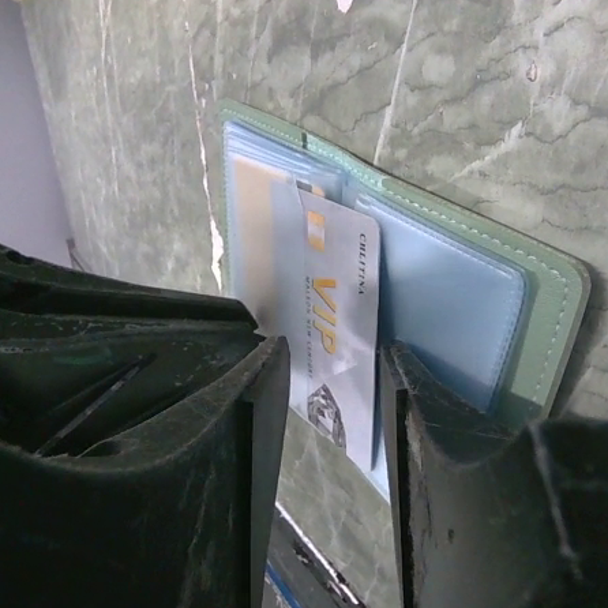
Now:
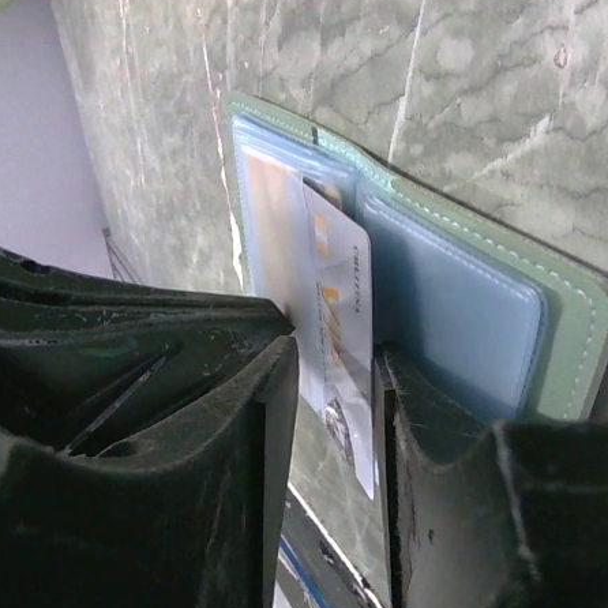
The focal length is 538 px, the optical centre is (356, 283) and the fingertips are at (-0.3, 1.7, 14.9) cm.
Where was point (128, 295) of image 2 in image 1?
[109, 289]
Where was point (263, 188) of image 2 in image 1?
[251, 192]
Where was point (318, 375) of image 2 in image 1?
[300, 367]
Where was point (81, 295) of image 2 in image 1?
[61, 286]
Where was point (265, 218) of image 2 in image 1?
[250, 222]
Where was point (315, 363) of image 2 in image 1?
[298, 356]
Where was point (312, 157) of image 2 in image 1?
[303, 160]
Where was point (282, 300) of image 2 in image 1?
[262, 303]
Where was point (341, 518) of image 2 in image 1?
[317, 515]
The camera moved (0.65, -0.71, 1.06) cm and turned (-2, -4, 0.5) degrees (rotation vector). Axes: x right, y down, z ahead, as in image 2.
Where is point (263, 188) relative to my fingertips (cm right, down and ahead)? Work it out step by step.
In image 1: (251, 192)
Lens distortion: small
Corrected for the turn = (251, 192) rotated by (2, 4, -0.5) degrees = (288, 174)
Disparity in x = 288 − 263 = 25 px
Pixels from centre = 288 − 356 = -68 px
Depth = (focal length × move right − pixels from centre × move ahead) / disparity = (538 × 0.65 − (-68) × 1.06) / 25 = (349.7 − (-72.08)) / 25 = 421.78 / 25 = 16.9 cm
Right of the camera = (x − centre x) × depth / focal length = (263 − 356) × 16.9 / 538 = -2.9 cm
Down from the camera = (y − centre y) × depth / focal length = (188 − 283) × 16.9 / 538 = -3.0 cm
From the fingertips = (right, down, depth) − fingertips = (-2.9, -3.0, 16.9) − (-0.3, 1.7, 14.9) = (-2.6, -4.7, 2.0) cm
If I closed now, would that point be between the fingertips? no
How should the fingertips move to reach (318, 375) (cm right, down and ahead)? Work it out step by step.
In image 1: (300, 367)
Lens distortion: small
Corrected for the turn = (300, 367) rotated by (2, 4, -0.5) degrees = (339, 348)
Disparity in y = 348 − 375 = -27 px
Pixels from centre = 348 − 283 = 65 px
Depth = (focal length × move down − pixels from centre × move ahead) / disparity = (538 × (-0.71) − 65 × 1.06) / (-27) = (-381.98 − 68.9) / (-27) = -450.88 / (-27) = 16.7 cm
Right of the camera = (x − centre x) × depth / focal length = (318 − 356) × 16.7 / 538 = -1.2 cm
Down from the camera = (y − centre y) × depth / focal length = (375 − 283) × 16.7 / 538 = 2.9 cm
From the fingertips = (right, down, depth) − fingertips = (-1.2, 2.9, 16.7) − (-0.3, 1.7, 14.9) = (-0.9, 1.2, 1.8) cm
If I closed now, would that point be between the fingertips? no
